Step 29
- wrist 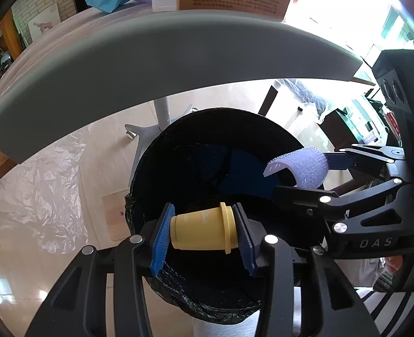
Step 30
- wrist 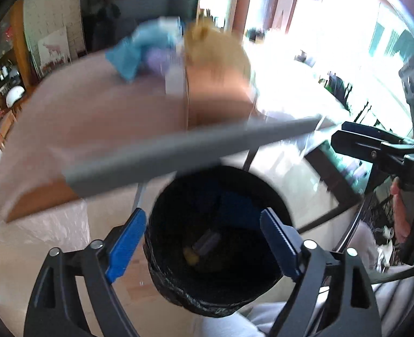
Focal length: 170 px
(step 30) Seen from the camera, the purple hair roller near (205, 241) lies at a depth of 35.3 centimetres.
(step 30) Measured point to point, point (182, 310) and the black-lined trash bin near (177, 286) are 60.2 centimetres apart.
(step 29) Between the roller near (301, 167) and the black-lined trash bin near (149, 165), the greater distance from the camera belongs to the black-lined trash bin.
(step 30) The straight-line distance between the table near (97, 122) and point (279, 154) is 139.0 centimetres.
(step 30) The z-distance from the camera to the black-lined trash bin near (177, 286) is 18.3 centimetres.
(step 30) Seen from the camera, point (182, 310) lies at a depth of 53.8 centimetres.
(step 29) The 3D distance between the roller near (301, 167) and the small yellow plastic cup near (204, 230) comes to 9.3 centimetres.
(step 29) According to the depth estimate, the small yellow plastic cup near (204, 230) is 9.8 centimetres from the camera.
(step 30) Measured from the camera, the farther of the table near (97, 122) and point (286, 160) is point (286, 160).
